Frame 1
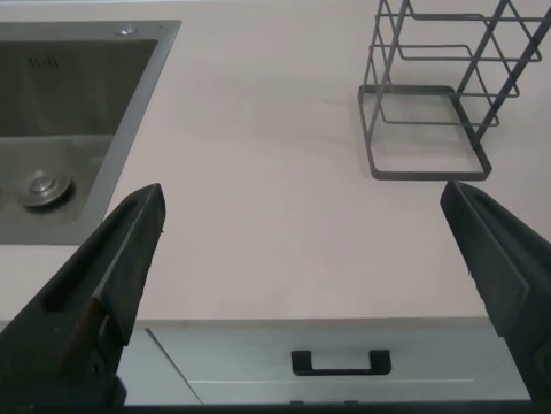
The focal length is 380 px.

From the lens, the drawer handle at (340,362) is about 42.0 centimetres away.
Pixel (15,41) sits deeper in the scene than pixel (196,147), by 17.1 centimetres.
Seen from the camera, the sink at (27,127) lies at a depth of 69.8 centimetres.
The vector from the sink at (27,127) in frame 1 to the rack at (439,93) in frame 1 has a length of 71.1 centimetres.
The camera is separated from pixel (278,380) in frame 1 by 49.1 centimetres.
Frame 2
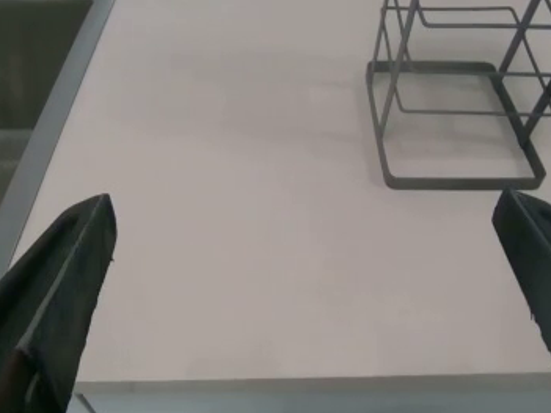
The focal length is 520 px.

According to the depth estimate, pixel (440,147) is 42.9 centimetres from the camera.
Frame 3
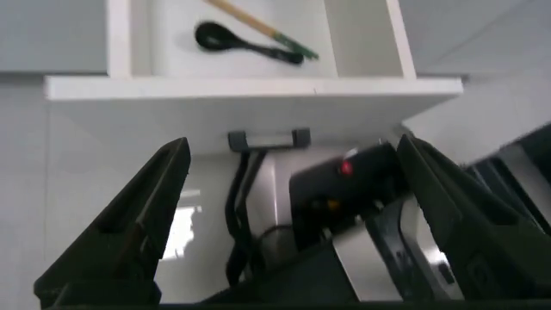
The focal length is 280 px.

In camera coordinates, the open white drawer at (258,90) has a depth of 24.1 centimetres.
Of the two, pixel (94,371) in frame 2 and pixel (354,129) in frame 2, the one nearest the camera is pixel (94,371) in frame 2.
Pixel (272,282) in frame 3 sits 29.4 centimetres from the camera.
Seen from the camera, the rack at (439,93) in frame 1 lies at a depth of 47.9 centimetres.
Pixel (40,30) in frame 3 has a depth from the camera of 48.6 centimetres.
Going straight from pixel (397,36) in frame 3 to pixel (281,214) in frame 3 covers 33.5 centimetres.
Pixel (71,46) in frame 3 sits 53.9 centimetres from the camera.
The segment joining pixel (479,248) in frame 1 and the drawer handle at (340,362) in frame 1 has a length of 35.6 centimetres.
